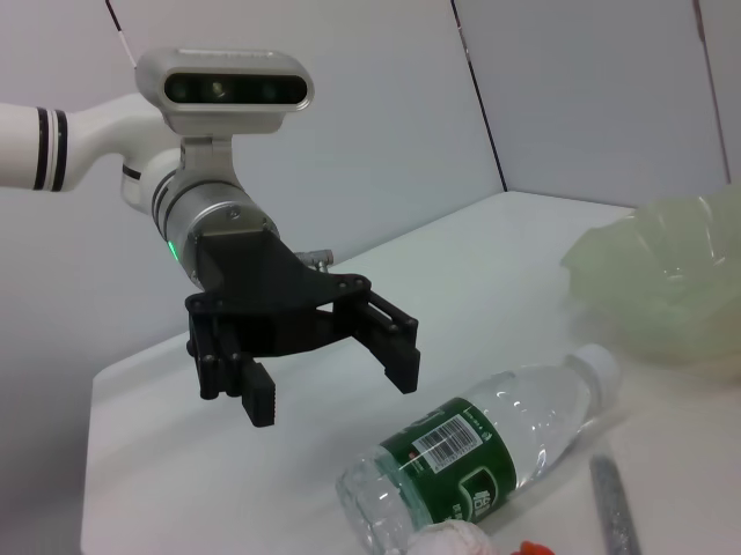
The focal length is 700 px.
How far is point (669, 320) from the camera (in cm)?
45.5
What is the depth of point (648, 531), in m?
0.343
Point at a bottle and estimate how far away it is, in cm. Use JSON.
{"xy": [454, 465], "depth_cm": 35.7}
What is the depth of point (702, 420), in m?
0.408
